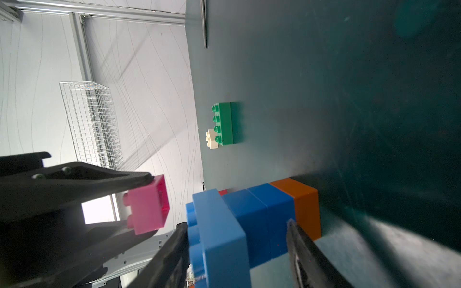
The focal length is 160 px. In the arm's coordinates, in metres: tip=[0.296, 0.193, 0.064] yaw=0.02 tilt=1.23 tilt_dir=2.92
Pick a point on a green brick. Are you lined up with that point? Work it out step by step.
Green brick: pixel (224, 124)
Where the gripper would land if it went straight down: (311, 212)
Gap right in the picture ~ -0.168 m
Gap up in the picture ~ 0.035 m
Picture right, in the arm's axes = (cos(yaw), sin(yaw)) = (cos(0.02), sin(0.02)) = (1.000, 0.020)
Picture up, in the arm's axes = (-sin(yaw), cos(yaw)) = (-0.020, 1.000)
Move = gap right * picture right + gap up * picture up = -0.168 * (1.000, 0.020) + 0.035 * (-0.020, 1.000) = (-0.169, 0.032) m
New position = tip + move = (0.296, 0.193) + (-0.169, 0.032) = (0.127, 0.225) m
Distance to move = sqrt((-0.169)**2 + 0.032**2) = 0.172 m
Lined up (within 0.02 m)? 0.172 >= 0.02, so no
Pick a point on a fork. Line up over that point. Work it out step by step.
Fork: pixel (204, 25)
Where the gripper would land if it went straight down: (311, 212)
Gap right in the picture ~ -0.325 m
Gap up in the picture ~ 0.220 m
Picture right, in the arm's axes = (cos(yaw), sin(yaw)) = (cos(0.02), sin(0.02)) = (1.000, 0.020)
Picture up, in the arm's axes = (-sin(yaw), cos(yaw)) = (-0.020, 1.000)
Move = gap right * picture right + gap up * picture up = -0.325 * (1.000, 0.020) + 0.220 * (-0.020, 1.000) = (-0.329, 0.213) m
New position = tip + move = (0.296, 0.193) + (-0.329, 0.213) = (-0.033, 0.406) m
Distance to move = sqrt((-0.329)**2 + 0.213**2) = 0.392 m
Lined up before the move (within 0.02 m)? 0.392 >= 0.02, so no
